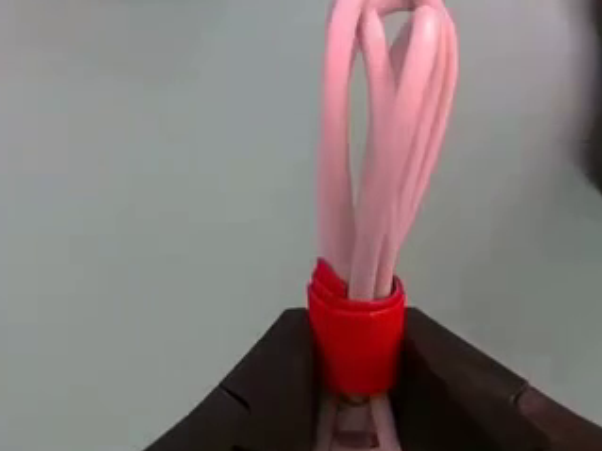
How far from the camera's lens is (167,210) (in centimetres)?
26.7

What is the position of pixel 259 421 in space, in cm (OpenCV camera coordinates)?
(-0.4, 2.1, 6.6)

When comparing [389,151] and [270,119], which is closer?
[389,151]

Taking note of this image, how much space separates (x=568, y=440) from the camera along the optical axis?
0.06 metres

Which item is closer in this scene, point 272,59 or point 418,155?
point 418,155

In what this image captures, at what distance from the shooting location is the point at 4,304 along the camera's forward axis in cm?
25.7

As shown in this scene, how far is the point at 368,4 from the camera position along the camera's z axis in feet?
0.30

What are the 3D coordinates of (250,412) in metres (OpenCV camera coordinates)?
(-0.006, 0.021, 0.068)

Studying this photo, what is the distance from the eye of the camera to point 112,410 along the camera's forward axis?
0.23 m

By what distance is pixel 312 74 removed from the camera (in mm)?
292

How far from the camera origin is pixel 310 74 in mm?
292

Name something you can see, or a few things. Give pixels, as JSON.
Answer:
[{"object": "red band", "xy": [357, 340]}]

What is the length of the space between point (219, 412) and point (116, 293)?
0.640 feet

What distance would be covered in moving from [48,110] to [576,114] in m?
0.25

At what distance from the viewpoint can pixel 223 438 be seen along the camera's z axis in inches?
2.44

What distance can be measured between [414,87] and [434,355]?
38mm

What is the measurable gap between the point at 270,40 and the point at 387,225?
0.24 meters

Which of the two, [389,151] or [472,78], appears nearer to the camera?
[389,151]
